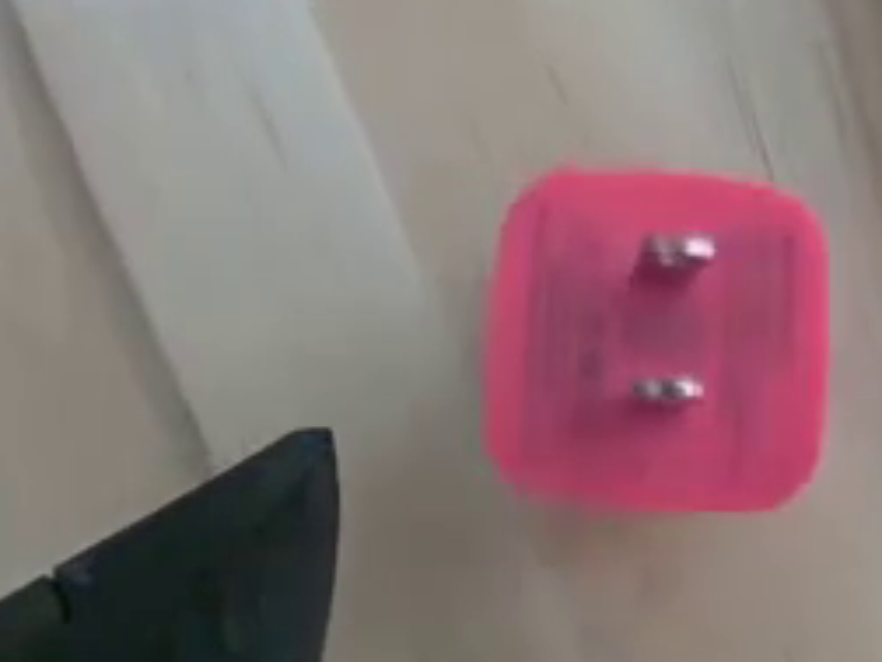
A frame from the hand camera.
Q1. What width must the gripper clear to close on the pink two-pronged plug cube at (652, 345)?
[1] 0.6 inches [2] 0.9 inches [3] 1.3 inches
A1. 3

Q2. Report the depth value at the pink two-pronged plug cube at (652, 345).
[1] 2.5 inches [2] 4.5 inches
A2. 2

